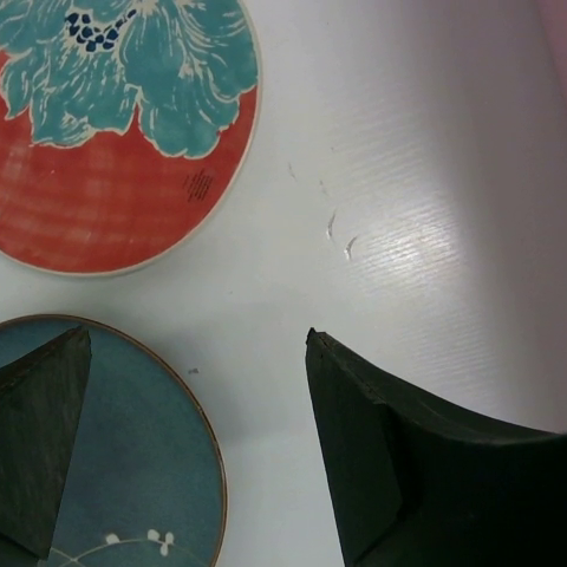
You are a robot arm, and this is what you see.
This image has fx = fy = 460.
[request] Based on the image, should the gripper go left or right to approach the blue flower?
A. left
B. right
[reply] A. left
[request] is the darker teal plate at (144, 504) within 15 inches of the gripper fingertips, measured straight-line?
A. Yes
B. No
[reply] A. Yes
[request] Toward the darker teal plate at (144, 504), does the blue flower need to move up or down in the image?
A. down
B. up
[reply] A. down
